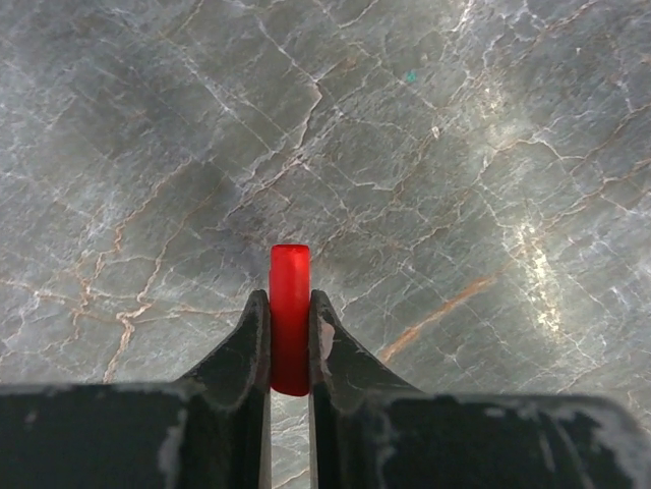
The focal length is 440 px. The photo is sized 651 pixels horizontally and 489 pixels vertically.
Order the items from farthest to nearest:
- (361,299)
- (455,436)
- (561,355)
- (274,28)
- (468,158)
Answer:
(561,355)
(361,299)
(468,158)
(274,28)
(455,436)

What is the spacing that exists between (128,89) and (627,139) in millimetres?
150

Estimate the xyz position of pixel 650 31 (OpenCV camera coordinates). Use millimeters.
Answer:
(89, -59, 126)

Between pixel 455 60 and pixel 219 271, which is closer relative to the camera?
pixel 455 60

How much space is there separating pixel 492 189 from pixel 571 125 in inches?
1.13

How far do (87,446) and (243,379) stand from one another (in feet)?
0.155

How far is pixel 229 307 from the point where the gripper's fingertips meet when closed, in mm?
26

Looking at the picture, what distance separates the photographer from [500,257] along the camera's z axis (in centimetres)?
16.2

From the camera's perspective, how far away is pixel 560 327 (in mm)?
186

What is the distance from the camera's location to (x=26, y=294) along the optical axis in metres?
0.146

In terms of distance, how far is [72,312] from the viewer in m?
0.152

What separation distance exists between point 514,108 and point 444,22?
34 mm

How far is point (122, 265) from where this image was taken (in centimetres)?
14.4

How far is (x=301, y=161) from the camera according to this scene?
5.22 inches

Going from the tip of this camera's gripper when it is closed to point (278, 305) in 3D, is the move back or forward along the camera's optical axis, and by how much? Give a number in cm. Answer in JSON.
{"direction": "back", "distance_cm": 2.8}

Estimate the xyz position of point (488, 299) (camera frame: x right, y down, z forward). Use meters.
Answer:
(0.062, 0.021, 0.172)

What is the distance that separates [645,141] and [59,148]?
7.03 inches

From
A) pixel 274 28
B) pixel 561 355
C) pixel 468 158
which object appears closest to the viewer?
pixel 274 28

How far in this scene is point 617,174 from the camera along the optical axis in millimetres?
149

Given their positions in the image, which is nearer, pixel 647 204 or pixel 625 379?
pixel 647 204

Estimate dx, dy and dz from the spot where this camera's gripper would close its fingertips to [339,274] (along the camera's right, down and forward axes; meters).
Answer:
(0.016, -0.008, 0.008)

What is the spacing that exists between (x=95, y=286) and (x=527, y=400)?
0.485 ft

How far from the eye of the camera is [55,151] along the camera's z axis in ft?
0.397

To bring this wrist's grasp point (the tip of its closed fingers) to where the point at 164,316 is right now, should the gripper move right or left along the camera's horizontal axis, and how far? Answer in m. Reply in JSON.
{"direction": "left", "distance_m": 0.048}

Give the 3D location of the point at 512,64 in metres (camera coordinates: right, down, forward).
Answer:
(0.052, -0.050, 0.126)

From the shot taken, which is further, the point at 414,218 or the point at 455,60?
the point at 414,218

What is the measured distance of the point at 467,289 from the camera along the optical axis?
0.168m
